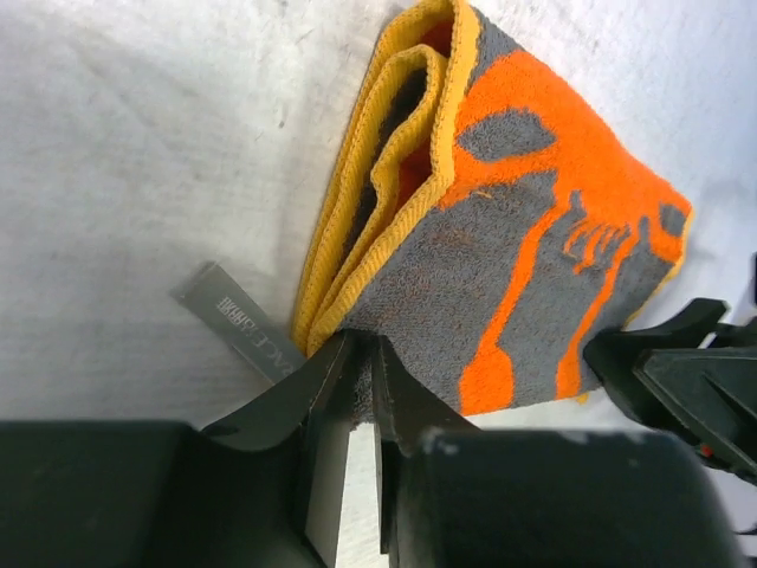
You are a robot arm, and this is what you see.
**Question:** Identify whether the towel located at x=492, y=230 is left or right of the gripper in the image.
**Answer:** right

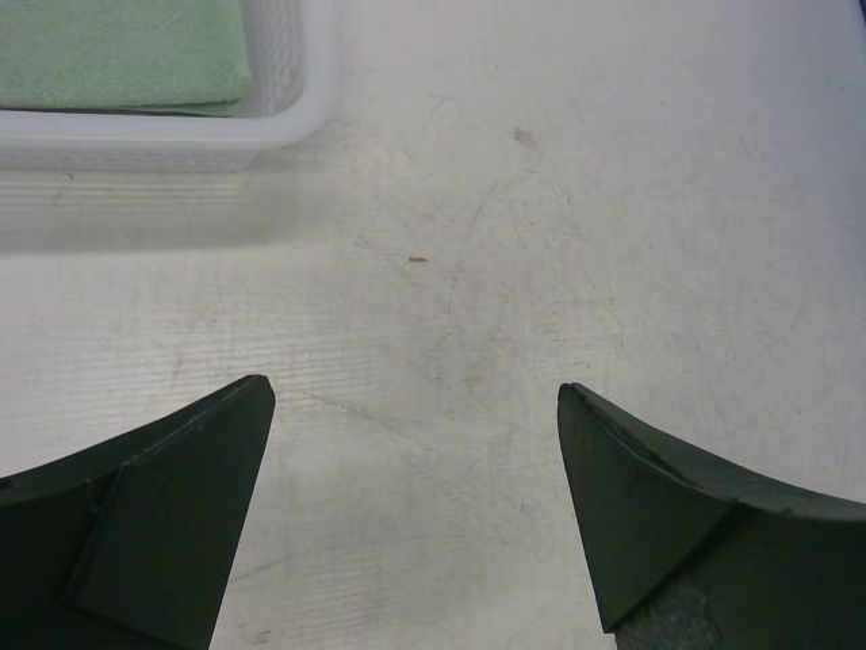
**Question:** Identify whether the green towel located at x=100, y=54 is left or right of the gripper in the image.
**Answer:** left

